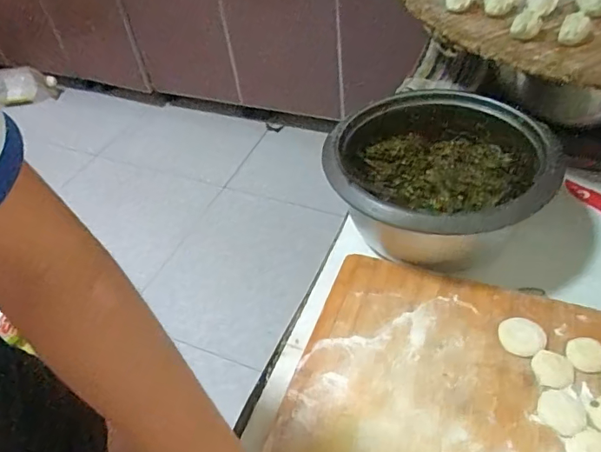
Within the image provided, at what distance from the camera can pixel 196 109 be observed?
215.4 cm

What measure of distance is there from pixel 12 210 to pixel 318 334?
12.43 inches

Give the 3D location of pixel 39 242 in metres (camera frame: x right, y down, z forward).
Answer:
(-0.160, 0.010, 0.307)

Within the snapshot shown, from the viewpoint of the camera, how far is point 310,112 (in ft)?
6.33

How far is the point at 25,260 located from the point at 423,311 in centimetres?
37.4

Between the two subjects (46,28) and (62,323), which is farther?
(46,28)

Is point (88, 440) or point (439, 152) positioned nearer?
point (88, 440)

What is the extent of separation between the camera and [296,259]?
159.5cm

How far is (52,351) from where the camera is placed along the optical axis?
1.062 feet

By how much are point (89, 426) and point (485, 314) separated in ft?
1.40

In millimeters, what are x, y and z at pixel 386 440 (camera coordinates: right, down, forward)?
(76, 188, 440)

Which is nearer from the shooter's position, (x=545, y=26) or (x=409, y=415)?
(x=409, y=415)

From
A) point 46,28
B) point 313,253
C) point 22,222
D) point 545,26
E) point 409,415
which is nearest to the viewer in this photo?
point 22,222

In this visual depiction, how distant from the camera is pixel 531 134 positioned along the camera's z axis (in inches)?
23.27

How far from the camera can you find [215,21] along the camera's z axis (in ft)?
6.05

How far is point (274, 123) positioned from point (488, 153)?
1.49m

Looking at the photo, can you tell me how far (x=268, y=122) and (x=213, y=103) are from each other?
27.0 cm

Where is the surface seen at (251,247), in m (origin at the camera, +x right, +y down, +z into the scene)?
(-0.165, 0.072, 1.689)

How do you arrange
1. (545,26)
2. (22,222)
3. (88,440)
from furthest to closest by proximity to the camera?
(545,26), (88,440), (22,222)

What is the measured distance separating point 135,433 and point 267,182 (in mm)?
1515

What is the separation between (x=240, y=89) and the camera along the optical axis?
1996mm

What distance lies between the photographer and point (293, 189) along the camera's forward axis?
5.778 feet

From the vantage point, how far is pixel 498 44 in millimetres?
578
